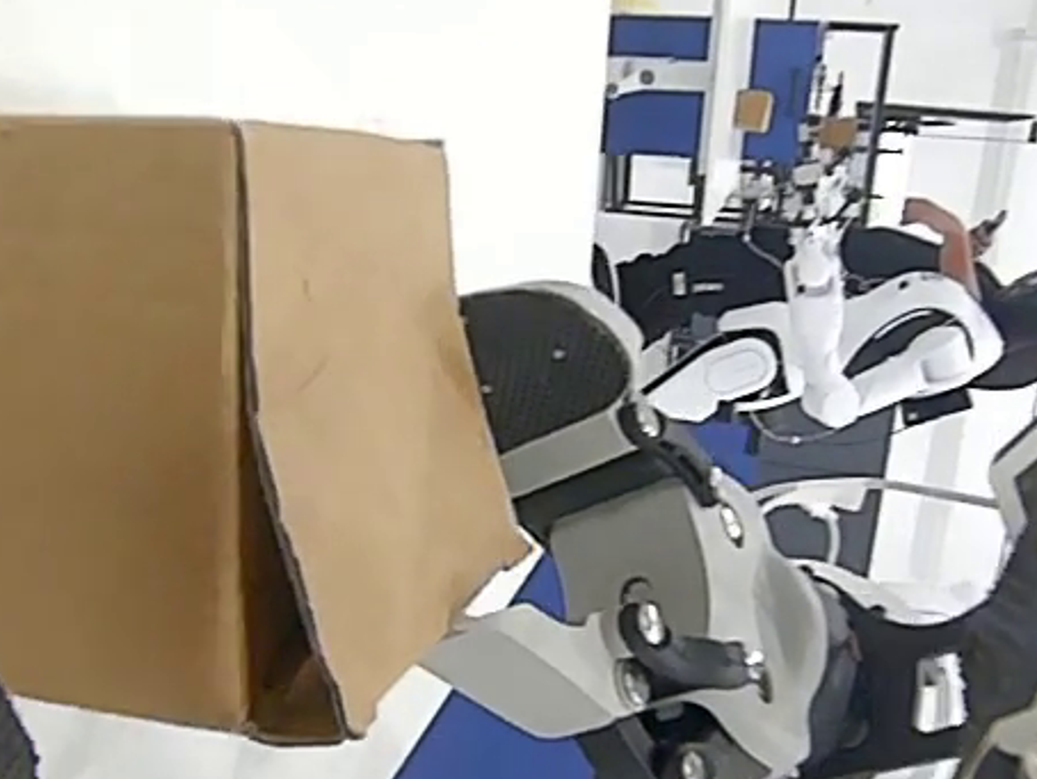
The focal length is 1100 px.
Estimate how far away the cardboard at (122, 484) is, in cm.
15.1
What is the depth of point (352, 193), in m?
0.16
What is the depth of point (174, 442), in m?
0.14
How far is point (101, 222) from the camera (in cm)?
13.8
